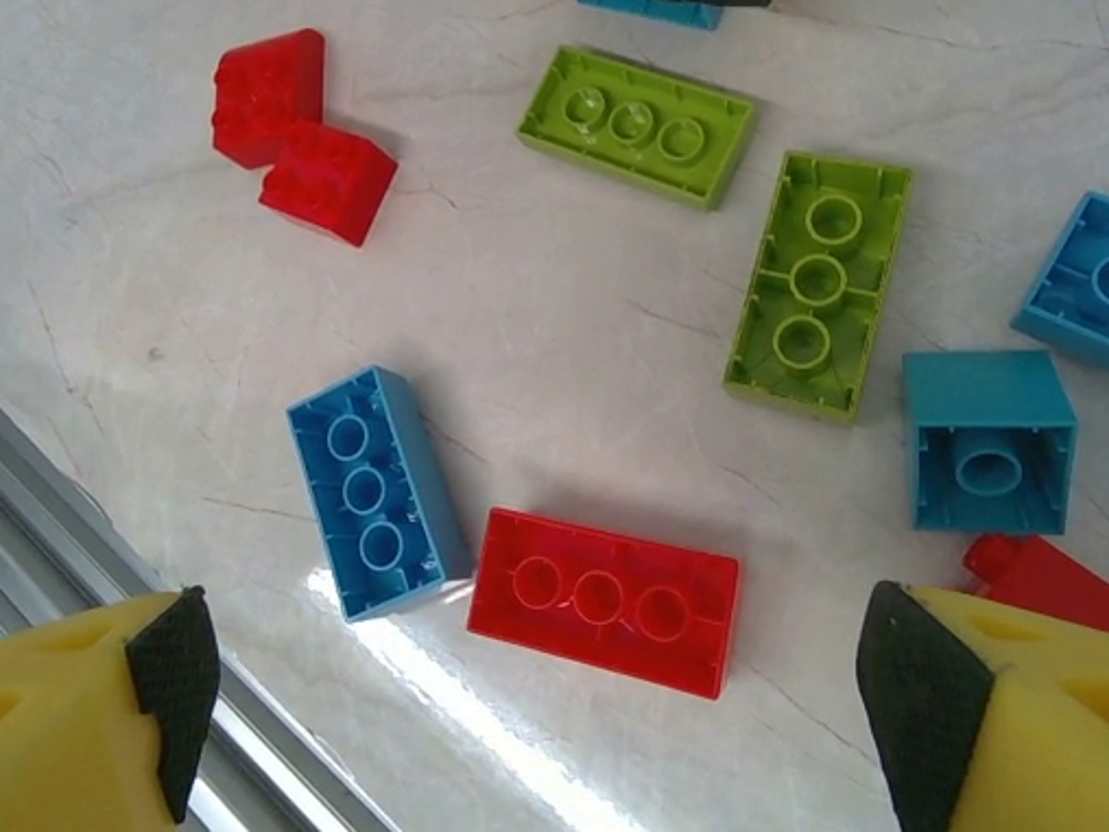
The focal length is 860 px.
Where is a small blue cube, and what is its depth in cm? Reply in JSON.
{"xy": [992, 418], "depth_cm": 18.1}
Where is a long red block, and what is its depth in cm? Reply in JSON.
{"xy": [636, 608], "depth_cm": 20.5}
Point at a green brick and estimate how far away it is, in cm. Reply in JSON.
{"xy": [821, 276], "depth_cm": 21.6}
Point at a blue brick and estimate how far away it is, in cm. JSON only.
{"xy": [380, 494], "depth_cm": 24.5}
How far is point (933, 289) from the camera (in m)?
0.221
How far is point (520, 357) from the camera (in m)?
0.255
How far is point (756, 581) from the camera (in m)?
0.218
